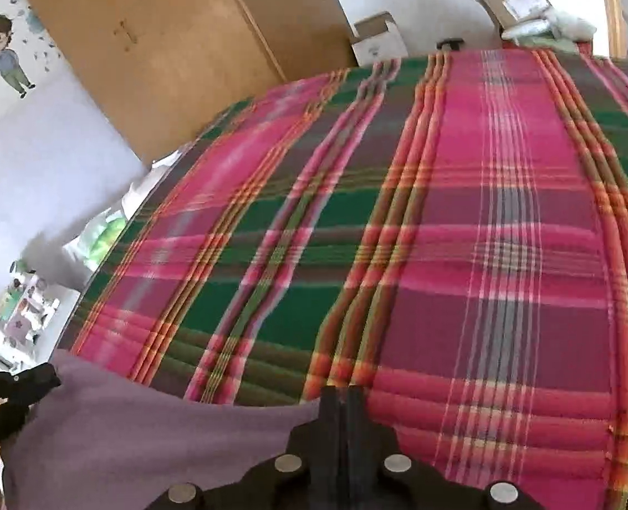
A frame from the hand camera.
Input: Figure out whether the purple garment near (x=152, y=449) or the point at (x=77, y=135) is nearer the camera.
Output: purple garment near (x=152, y=449)
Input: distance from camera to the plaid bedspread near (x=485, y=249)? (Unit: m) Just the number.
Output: 0.148
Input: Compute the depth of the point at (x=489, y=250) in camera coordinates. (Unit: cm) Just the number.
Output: 14.7
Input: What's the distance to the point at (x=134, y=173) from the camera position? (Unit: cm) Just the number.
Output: 129.1
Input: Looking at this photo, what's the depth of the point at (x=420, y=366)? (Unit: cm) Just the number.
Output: 12.5
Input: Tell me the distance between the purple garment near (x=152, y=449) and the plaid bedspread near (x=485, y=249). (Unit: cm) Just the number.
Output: 19.4
